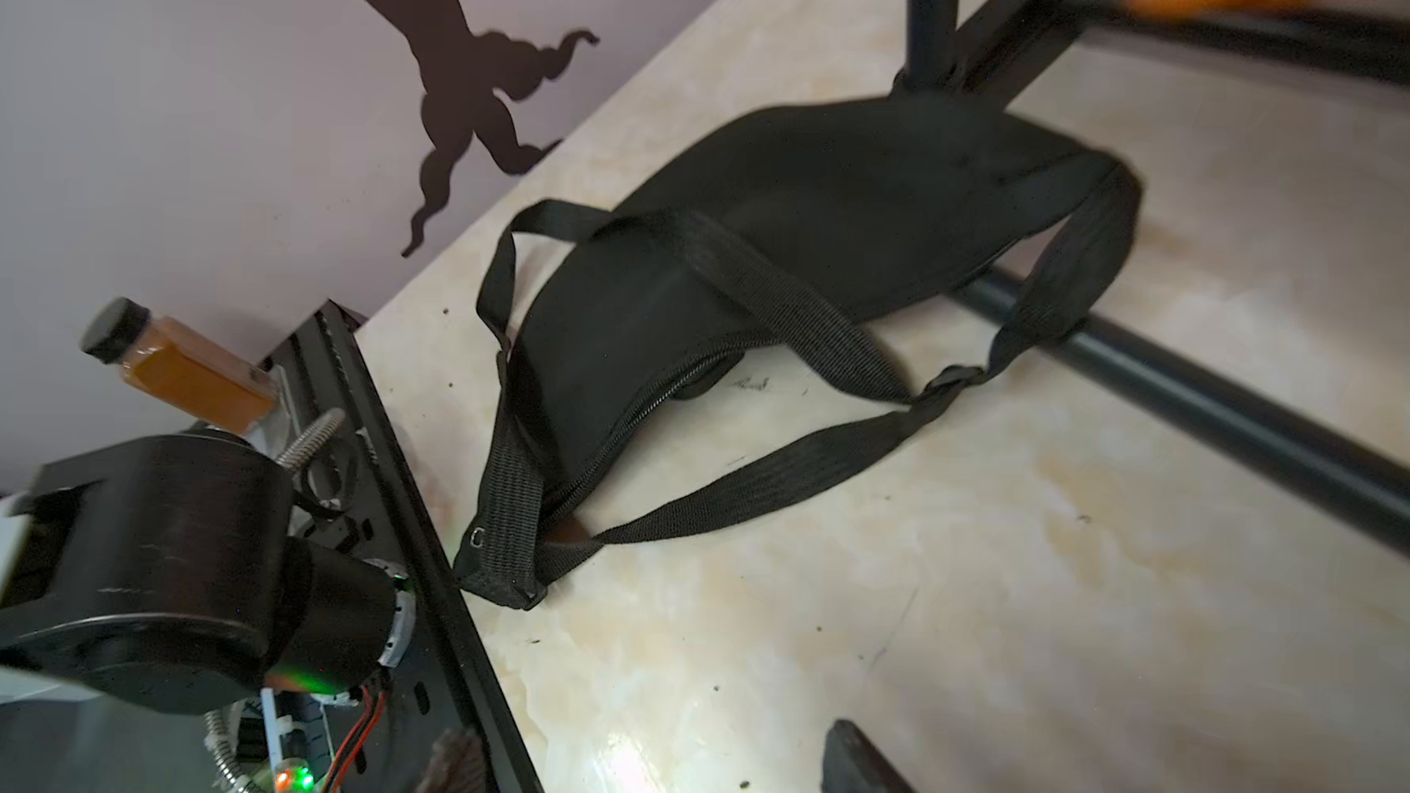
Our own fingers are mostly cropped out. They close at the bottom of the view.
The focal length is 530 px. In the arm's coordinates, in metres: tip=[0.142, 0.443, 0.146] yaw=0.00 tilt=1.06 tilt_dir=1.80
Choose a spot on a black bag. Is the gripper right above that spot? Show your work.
Black bag: at (825, 215)
Where the gripper would land: (786, 786)
Gap right in the picture ≈ 0.054 m
Gap up in the picture ≈ 0.210 m
Picture right, in the arm's axes = (cos(yaw), sin(yaw)) = (cos(0.00), sin(0.00)) = (1.000, 0.000)
Picture up, in the arm's axes = (-sin(yaw), cos(yaw)) = (0.000, 1.000)
Move = gap right · picture right + gap up · picture up = 0.054 · (1.000, 0.000) + 0.210 · (0.000, 1.000) = (0.054, 0.210) m
Target = tip + move = (0.142, 0.443) + (0.054, 0.210) = (0.196, 0.653) m
Length of the move = √(0.054² + 0.210²) = 0.217 m
Lined up (within 0.02 m)? 0.217 ≥ 0.02, so no
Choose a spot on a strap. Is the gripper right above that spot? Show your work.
Strap: at (1084, 258)
Where the gripper would land: (786, 786)
Gap right in the picture ≈ 0.133 m
Gap up in the picture ≈ 0.149 m
Picture right, in the arm's axes = (cos(yaw), sin(yaw)) = (cos(0.00), sin(0.00)) = (1.000, 0.000)
Picture up, in the arm's axes = (-sin(yaw), cos(yaw)) = (0.000, 1.000)
Move = gap right · picture right + gap up · picture up = 0.133 · (1.000, 0.000) + 0.149 · (0.000, 1.000) = (0.133, 0.149) m
Target = tip + move = (0.142, 0.443) + (0.133, 0.149) = (0.275, 0.592) m
Length of the move = √(0.133² + 0.149²) = 0.200 m
Lined up (within 0.02 m)? 0.200 ≥ 0.02, so no
